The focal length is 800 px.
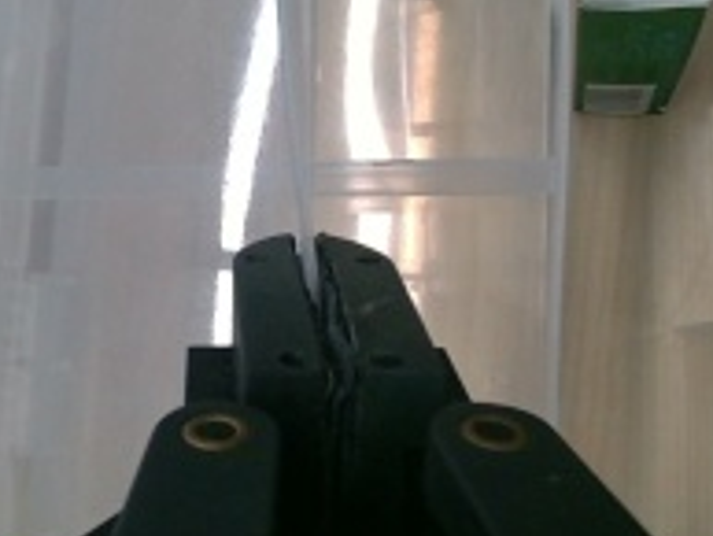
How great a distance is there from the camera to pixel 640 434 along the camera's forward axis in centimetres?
27.6

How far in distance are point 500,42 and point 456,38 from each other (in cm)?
1.5

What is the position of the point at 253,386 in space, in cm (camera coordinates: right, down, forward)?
(-1.1, 1.2, 8.3)

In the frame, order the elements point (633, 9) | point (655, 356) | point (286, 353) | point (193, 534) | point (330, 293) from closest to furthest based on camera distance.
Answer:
point (193, 534), point (286, 353), point (330, 293), point (633, 9), point (655, 356)

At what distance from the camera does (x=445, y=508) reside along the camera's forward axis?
72mm

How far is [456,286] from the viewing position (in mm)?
285

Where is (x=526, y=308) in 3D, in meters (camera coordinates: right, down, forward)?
(0.056, 0.014, 0.283)

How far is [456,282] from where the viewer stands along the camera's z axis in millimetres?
285

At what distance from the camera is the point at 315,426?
0.274 feet

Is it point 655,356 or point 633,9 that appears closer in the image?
point 633,9

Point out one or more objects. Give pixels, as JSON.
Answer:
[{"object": "see-through lid", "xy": [49, 186]}]

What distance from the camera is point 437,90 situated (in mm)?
291

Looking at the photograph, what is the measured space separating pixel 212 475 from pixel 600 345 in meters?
0.231

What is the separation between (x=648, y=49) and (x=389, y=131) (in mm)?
96

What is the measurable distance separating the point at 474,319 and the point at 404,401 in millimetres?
205

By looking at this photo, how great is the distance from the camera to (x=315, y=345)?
0.089 m

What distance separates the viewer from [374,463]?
0.083 meters

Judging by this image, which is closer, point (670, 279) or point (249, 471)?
point (249, 471)
